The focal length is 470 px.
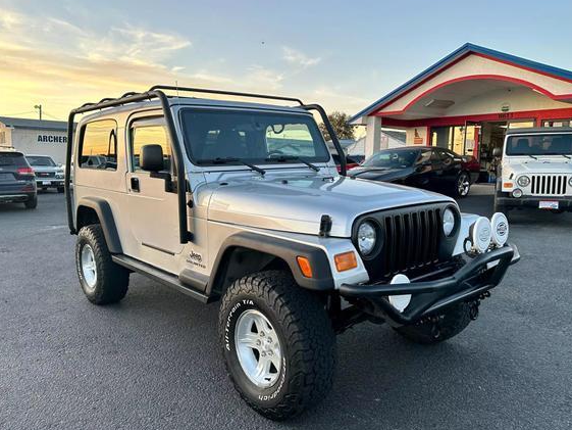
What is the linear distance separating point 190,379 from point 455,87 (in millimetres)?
17151

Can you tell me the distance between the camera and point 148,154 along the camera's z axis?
3.37 meters

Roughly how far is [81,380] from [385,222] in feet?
7.73

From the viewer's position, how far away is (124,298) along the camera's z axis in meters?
5.08

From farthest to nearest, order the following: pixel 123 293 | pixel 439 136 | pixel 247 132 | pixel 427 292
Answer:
1. pixel 439 136
2. pixel 123 293
3. pixel 247 132
4. pixel 427 292

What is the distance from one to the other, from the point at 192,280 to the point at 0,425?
1408mm

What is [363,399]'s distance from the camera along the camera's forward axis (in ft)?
9.97

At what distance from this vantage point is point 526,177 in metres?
9.07

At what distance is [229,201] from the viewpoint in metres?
3.19

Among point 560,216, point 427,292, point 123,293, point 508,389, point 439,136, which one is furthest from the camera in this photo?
point 439,136

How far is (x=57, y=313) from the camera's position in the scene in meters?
4.65

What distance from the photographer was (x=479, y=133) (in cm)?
1973

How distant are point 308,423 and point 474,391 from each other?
46.0 inches

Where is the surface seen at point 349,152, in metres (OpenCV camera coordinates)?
(5.42, -5.34, 40.35)

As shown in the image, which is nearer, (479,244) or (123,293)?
(479,244)

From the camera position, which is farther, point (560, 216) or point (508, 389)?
point (560, 216)

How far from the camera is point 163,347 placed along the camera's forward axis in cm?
383

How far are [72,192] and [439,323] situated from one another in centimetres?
415

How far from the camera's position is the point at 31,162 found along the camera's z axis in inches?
705

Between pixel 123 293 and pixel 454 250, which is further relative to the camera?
pixel 123 293

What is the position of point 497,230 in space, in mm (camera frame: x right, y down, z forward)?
(1510, 109, 3356)

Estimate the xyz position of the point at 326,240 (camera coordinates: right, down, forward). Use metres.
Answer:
(0.23, 0.14, 2.61)

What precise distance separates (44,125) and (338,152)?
120ft
